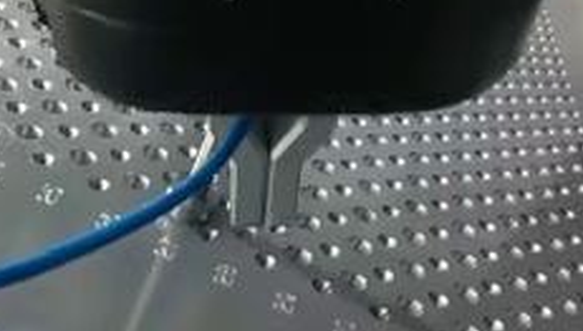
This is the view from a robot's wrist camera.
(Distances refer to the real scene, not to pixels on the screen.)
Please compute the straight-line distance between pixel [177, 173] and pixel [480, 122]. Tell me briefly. Best guess: 7.6 inches.
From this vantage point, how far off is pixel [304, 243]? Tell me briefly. I'd estimate 10.3 inches.
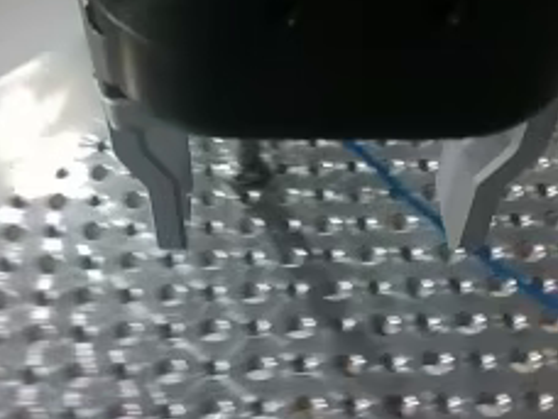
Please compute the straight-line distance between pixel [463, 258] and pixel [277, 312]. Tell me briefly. Best guess: 2.7 inches.
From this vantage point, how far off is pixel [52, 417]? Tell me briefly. I'd estimate 8.9 inches.
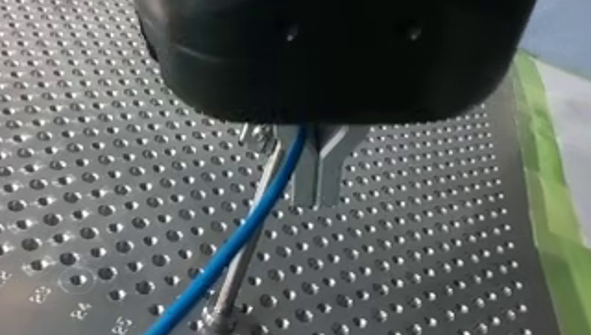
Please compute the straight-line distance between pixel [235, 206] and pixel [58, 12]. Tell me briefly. Best guess: 10.0 inches.
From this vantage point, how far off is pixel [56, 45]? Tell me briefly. I'd estimate 16.7 inches.
